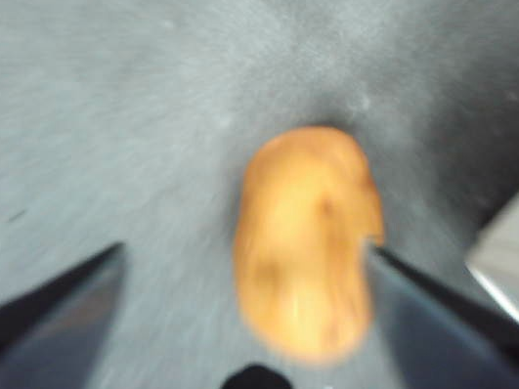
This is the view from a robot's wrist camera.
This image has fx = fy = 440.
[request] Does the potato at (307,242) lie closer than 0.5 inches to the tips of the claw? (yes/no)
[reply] no
